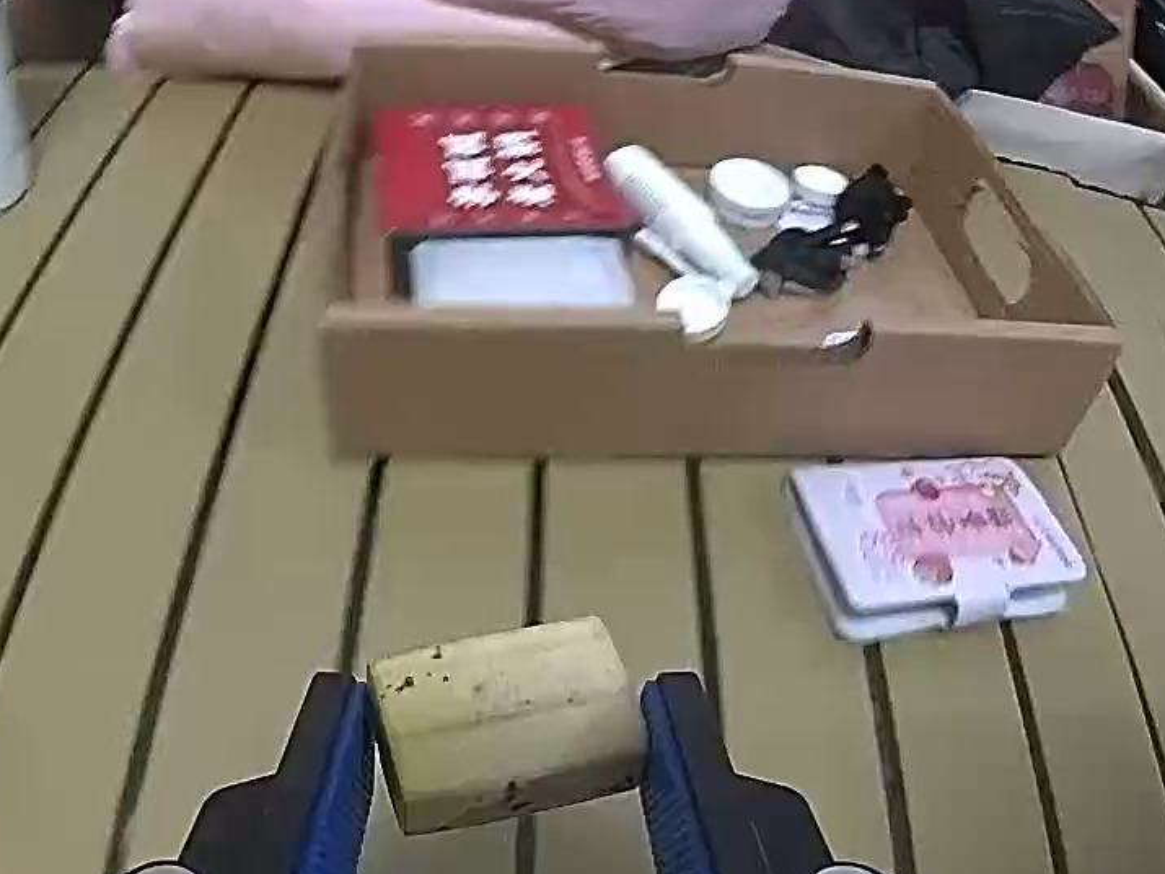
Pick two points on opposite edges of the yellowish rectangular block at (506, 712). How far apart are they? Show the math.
Physical span ≈ 2.3 cm
Edges: (491, 634), (528, 816)
Span in the image = √((528 - 491)² + (816 - 634)²) = 186 px
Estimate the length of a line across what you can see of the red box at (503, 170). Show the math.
Physical span ≈ 10.3 cm
Edges: (372, 176), (601, 167)
Span in the image = √((601 - 372)² + (176 - 167)²) = 229 px
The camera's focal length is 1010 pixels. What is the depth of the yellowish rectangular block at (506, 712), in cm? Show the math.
Depth = focal length · physical span / span in the image = 1010 · 2.3 / 186 = 12.5 cm
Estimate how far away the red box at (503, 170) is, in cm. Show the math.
Depth = focal length · physical span / span in the image = 1010 · 10.3 / 229 = 45.4 cm
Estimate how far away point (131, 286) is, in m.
0.426
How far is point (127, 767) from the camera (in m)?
0.279
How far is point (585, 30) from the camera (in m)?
0.531
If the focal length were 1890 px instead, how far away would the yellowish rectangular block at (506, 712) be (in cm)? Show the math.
Depth = focal length · physical span / span in the image = 1890 · 2.3 / 186 = 23.4 cm
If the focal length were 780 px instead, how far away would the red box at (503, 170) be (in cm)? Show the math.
Depth = focal length · physical span / span in the image = 780 · 10.3 / 229 = 35.1 cm
